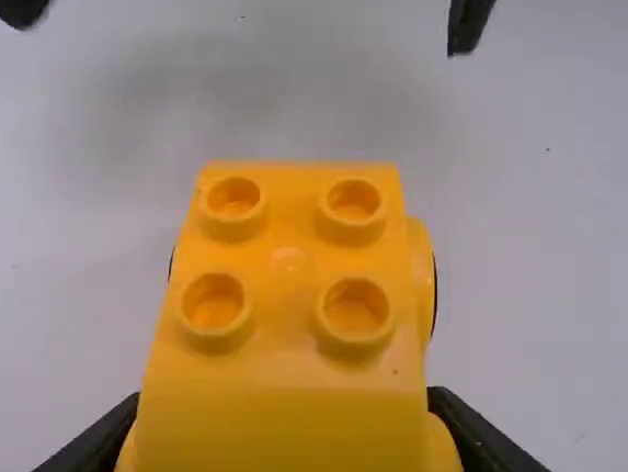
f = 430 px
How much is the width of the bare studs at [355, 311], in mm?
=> Looks like 12 millimeters.
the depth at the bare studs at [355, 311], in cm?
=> The bare studs at [355, 311] sits about 7 centimeters away.
